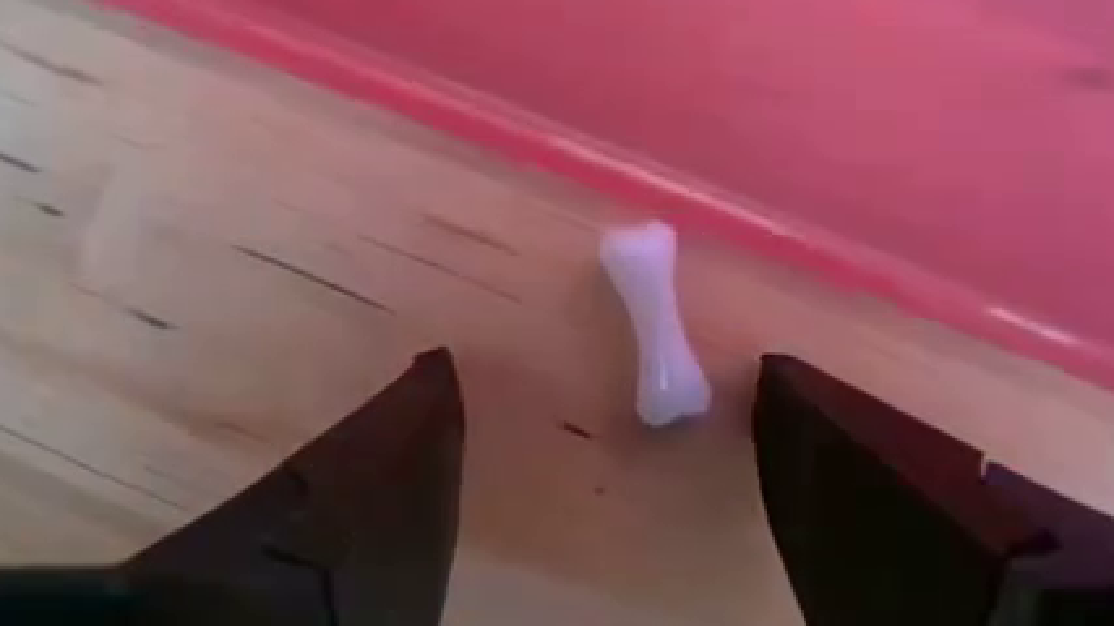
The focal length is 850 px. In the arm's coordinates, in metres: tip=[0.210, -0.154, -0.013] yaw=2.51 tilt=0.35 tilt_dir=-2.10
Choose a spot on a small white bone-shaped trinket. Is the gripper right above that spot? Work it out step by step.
Small white bone-shaped trinket: pixel (650, 319)
Spot straight below the gripper: (619, 387)
Error right in the image ≈ 0.004 m
Error up in the image ≈ 0.009 m
Image right, in the arm's axes = (cos(yaw), sin(yaw)) = (cos(2.51), sin(2.51)) = (-0.807, 0.590)
Image up, in the arm's axes = (-sin(yaw), cos(yaw)) = (-0.590, -0.807)
Move = error right * image right + error up * image up = 0.004 * (-0.807, 0.590) + 0.009 * (-0.590, -0.807) = (-0.009, -0.005) m
Target = tip + move = (0.210, -0.154) + (-0.009, -0.005) = (0.201, -0.159) m
Length of the move = sqrt((-0.009)^2 + (-0.005)^2) = 0.010 m
Lined up (within 0.02 m)? 0.010 < 0.02, so yes
